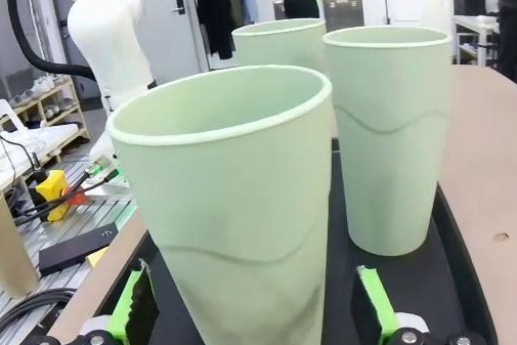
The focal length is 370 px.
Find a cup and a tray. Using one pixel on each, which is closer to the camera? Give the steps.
Cup: pixel (227, 173), depth ≈ 10.8 cm
Tray: pixel (432, 284), depth ≈ 23.0 cm
Comparison: 10.8 < 23.0
Answer: cup
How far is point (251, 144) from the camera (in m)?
0.105
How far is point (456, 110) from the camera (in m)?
0.499
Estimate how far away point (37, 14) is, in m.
2.910
